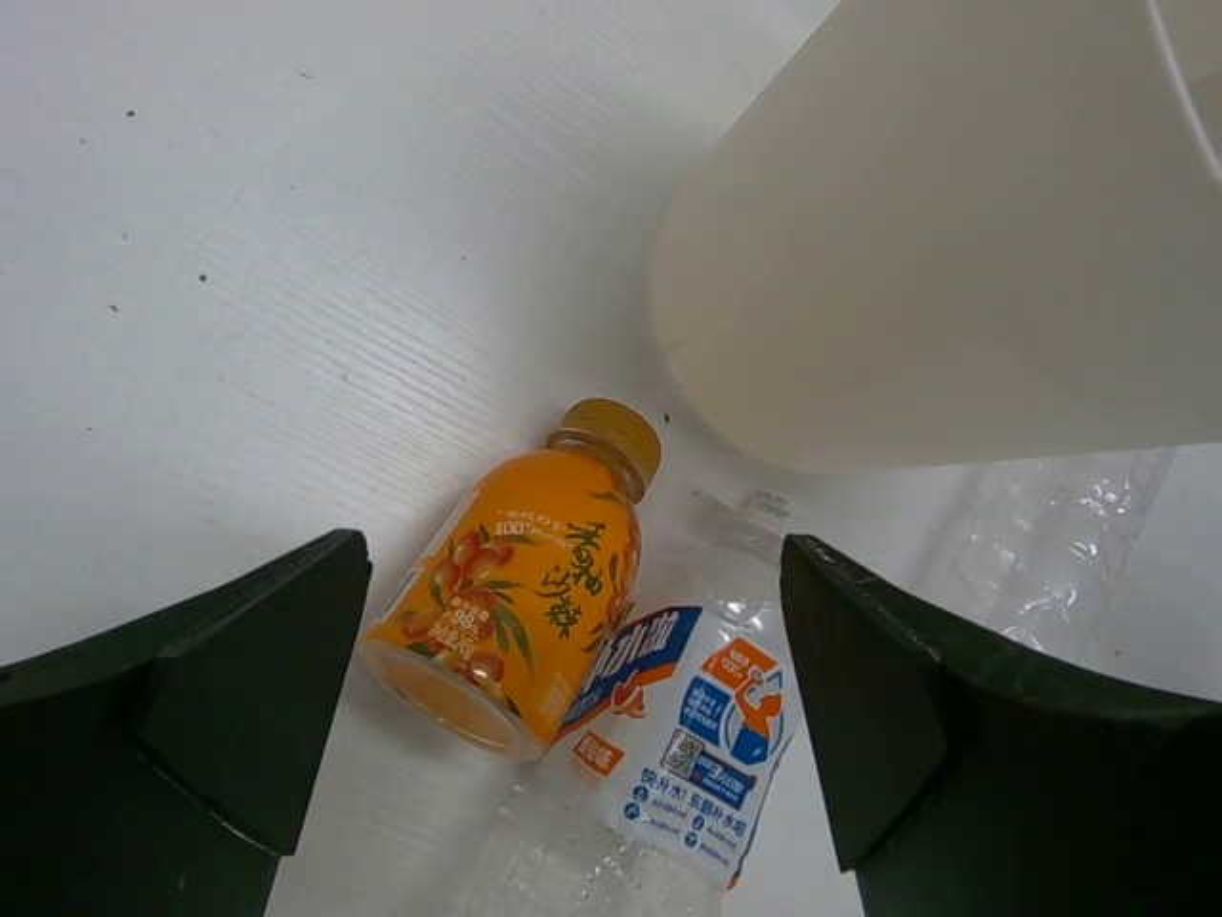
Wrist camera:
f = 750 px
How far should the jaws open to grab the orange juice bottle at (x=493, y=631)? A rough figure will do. 6 centimeters.
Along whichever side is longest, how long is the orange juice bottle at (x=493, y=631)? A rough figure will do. 12 centimeters.
